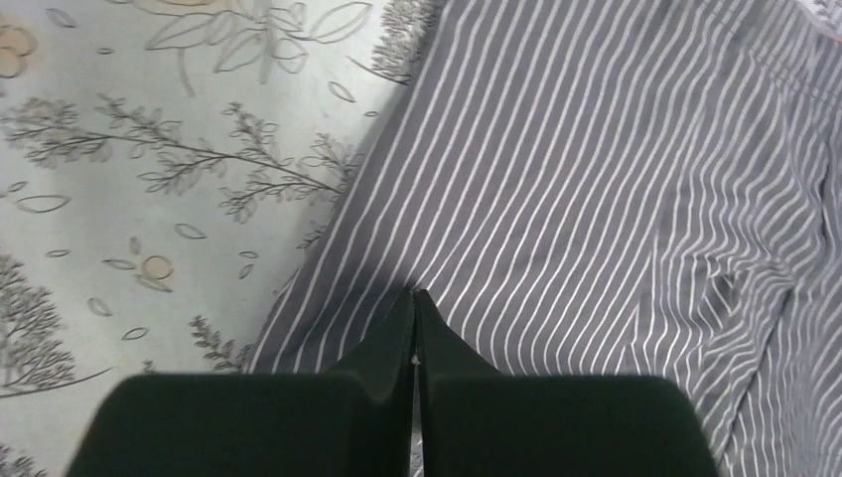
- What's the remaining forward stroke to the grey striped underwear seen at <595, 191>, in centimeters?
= 4.2
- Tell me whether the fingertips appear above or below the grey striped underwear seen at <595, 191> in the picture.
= below
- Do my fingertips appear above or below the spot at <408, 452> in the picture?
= above
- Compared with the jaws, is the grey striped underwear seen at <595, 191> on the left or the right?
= right
